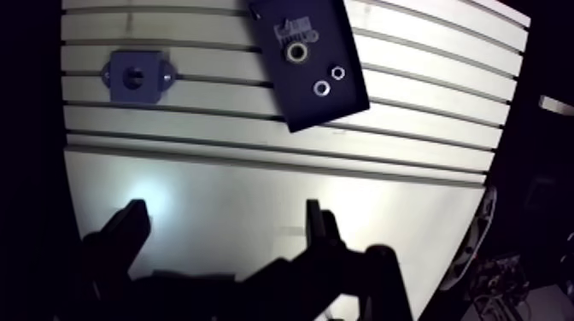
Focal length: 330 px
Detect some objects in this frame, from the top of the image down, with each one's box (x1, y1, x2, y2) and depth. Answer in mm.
1. dark blue tray: [249, 0, 369, 131], 451 mm
2. metal bearing: [285, 42, 309, 64], 442 mm
3. blue mounting block: [102, 51, 176, 104], 440 mm
4. metal nut: [331, 66, 346, 81], 456 mm
5. metal bearing: [313, 80, 331, 97], 469 mm

